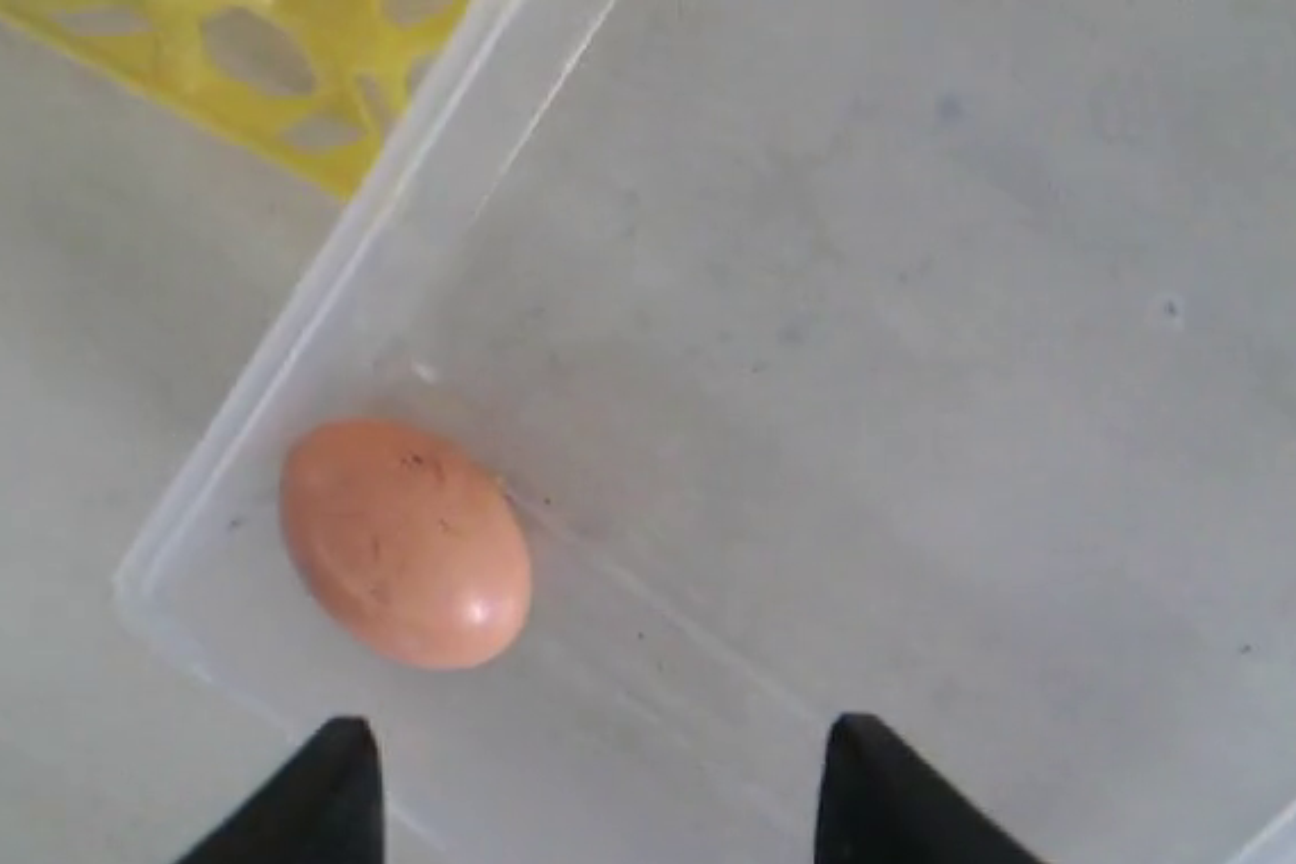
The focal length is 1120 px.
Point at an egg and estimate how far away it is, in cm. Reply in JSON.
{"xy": [403, 542], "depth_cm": 20.8}
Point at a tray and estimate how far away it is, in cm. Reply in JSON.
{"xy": [314, 57], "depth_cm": 23.8}
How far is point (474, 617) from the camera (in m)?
0.22
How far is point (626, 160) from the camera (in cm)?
23.8
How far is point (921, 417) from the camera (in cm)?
24.4
